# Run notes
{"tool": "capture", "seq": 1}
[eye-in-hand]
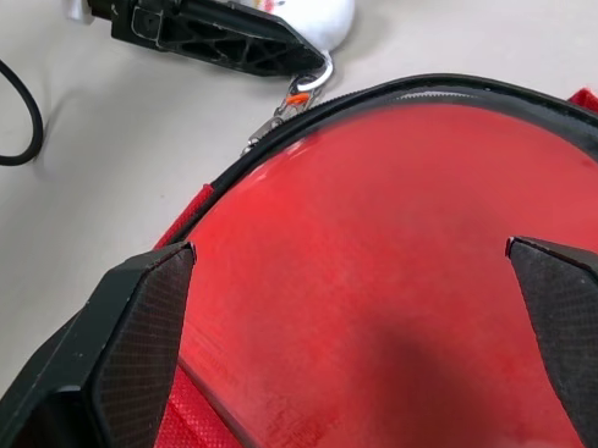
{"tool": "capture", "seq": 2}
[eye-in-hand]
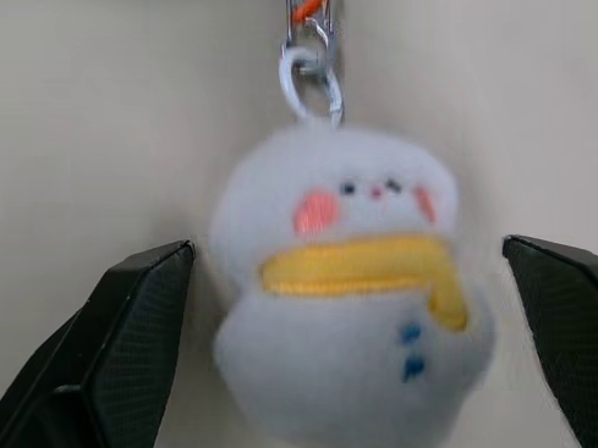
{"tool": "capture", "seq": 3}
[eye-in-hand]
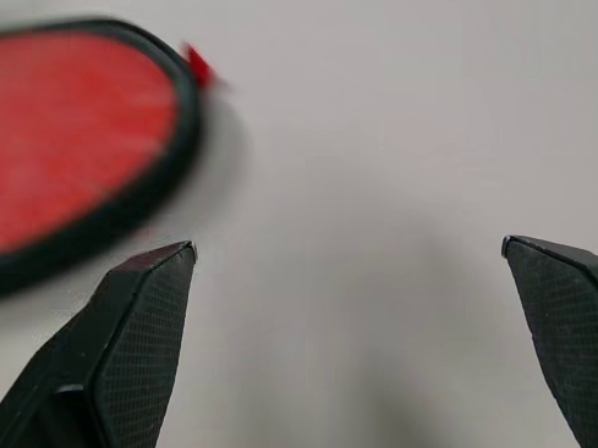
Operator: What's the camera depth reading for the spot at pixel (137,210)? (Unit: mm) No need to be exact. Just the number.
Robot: 207
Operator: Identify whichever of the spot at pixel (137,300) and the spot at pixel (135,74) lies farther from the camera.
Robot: spot at pixel (135,74)
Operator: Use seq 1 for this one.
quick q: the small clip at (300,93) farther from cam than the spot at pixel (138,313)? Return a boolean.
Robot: true
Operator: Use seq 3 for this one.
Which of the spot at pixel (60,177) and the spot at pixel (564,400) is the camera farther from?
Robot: spot at pixel (60,177)
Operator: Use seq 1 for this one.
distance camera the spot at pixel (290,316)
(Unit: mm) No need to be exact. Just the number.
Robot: 148
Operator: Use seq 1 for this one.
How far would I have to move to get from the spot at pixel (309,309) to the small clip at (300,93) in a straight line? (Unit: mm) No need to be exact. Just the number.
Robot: 121
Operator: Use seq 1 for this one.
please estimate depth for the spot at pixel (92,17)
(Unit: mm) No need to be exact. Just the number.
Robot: 220
